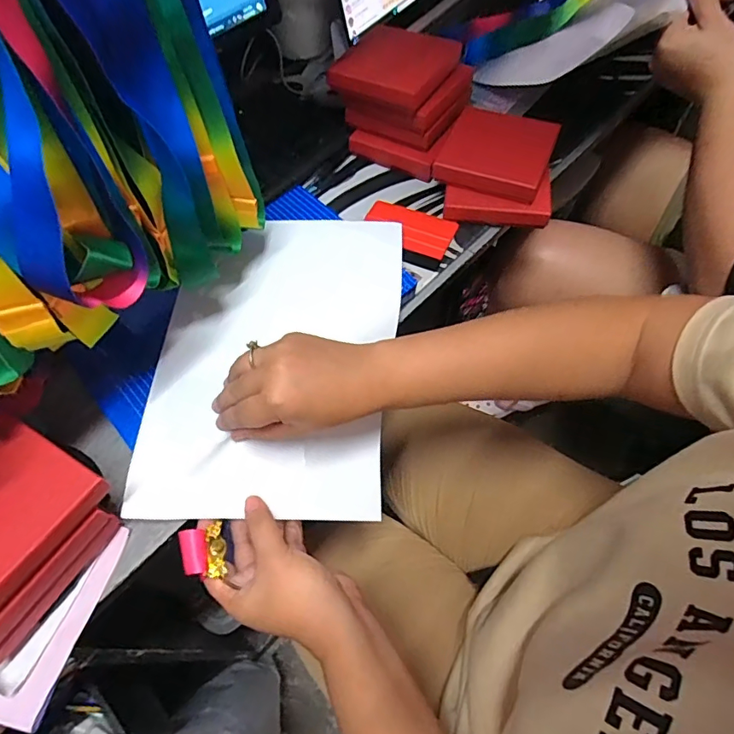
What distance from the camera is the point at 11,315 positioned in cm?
29.1

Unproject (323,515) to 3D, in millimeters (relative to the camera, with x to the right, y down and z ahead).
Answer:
(-37, 125, 406)

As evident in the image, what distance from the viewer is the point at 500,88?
1.970ft

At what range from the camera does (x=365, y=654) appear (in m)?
0.321

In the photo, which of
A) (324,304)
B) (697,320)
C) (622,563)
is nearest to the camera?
(622,563)

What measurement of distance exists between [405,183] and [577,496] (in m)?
0.398

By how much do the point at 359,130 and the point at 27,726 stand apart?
618mm

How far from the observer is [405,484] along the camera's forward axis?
0.584 metres

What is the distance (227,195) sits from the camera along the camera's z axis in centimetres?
39.3

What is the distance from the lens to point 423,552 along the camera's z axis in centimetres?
55.1

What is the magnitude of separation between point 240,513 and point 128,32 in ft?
1.080

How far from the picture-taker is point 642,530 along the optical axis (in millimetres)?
284

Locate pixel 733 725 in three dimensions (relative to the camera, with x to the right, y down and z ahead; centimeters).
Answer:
(14.3, 14.0, 18.9)

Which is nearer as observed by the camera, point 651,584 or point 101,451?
point 651,584

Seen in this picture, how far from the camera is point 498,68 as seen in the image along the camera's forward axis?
0.614 metres

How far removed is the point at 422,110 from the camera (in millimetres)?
510

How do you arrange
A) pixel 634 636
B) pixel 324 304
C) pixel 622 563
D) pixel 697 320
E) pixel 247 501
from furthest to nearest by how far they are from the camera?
pixel 324 304
pixel 247 501
pixel 697 320
pixel 622 563
pixel 634 636

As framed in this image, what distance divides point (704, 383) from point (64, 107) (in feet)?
1.362

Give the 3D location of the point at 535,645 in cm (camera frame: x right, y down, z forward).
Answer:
(10.1, 16.8, 29.2)

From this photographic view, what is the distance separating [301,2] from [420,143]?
0.278m

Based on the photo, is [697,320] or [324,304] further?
[324,304]

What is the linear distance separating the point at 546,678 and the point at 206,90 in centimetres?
41.5

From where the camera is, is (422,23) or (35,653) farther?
(422,23)
